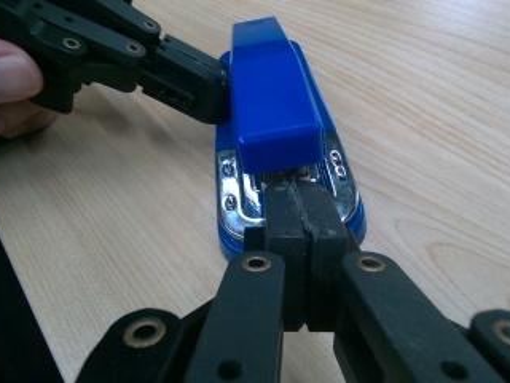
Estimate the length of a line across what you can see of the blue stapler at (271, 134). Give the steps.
Actual size ≈ 5.3 cm
Edges: (215, 142), (333, 127)
Apparent size = √((333 − 215)² + (142 − 127)²) = 119 px
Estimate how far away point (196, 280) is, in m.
0.131
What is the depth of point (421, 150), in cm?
15.6
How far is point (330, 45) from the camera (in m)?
0.212
